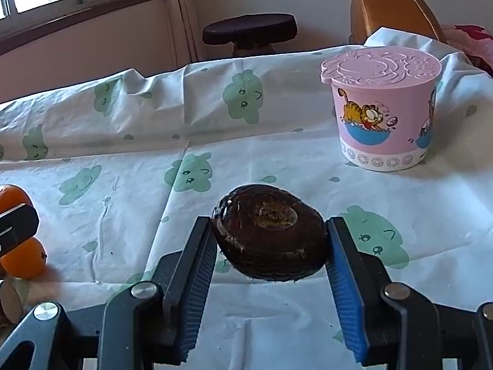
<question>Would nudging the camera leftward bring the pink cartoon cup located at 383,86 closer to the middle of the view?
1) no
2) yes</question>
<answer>1)</answer>
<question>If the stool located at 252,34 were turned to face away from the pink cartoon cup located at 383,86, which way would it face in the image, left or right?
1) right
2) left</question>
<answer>2)</answer>
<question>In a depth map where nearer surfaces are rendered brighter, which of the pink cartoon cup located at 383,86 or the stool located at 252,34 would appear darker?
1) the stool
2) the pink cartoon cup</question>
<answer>1)</answer>
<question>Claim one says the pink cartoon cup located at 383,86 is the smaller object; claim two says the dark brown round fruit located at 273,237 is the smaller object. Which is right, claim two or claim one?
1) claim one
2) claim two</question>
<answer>2)</answer>
